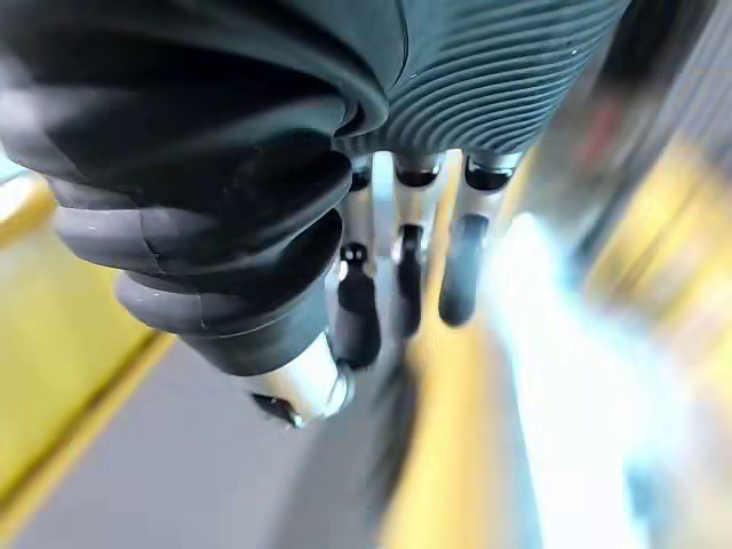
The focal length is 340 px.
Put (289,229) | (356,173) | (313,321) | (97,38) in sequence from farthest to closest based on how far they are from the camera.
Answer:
(356,173) > (313,321) > (289,229) > (97,38)

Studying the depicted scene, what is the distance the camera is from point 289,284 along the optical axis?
75 millimetres

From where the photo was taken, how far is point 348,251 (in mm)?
164

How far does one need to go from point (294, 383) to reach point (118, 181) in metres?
0.080

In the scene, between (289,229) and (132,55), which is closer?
(132,55)

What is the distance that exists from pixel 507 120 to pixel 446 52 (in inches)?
1.06

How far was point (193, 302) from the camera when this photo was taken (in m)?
0.072

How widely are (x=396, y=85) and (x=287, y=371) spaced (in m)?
0.080

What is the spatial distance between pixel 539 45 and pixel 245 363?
0.097 metres

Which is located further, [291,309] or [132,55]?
[291,309]

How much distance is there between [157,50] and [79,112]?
0.013 metres

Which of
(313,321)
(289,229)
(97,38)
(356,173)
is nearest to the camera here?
(97,38)

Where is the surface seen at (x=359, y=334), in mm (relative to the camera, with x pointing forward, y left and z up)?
(170, -1, -23)

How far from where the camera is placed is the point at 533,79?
70mm

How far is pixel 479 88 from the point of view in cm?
7.2

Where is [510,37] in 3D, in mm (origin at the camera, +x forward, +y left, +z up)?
(61, -27, 44)

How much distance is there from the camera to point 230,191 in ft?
0.174

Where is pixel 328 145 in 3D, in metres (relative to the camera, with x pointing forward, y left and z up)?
(0.060, 0.005, 0.025)

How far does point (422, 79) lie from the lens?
0.068 metres

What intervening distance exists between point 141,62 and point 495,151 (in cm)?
8.3

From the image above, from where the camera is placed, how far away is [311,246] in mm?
78

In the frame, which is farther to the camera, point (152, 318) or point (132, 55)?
point (152, 318)

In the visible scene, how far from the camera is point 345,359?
165 mm
